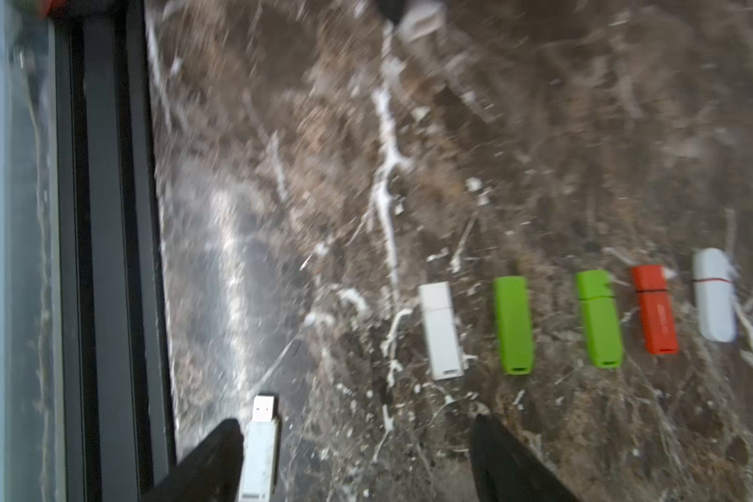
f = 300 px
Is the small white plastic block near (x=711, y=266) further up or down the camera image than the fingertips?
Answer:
Up
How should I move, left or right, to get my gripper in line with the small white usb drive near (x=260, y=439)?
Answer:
left
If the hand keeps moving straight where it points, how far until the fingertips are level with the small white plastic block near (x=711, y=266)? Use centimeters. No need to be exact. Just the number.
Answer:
12
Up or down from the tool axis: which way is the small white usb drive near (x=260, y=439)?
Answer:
down
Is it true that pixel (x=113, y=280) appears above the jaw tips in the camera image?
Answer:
Yep
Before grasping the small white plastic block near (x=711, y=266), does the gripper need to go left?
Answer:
Nope
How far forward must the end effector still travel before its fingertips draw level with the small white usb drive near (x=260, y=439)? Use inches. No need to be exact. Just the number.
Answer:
2
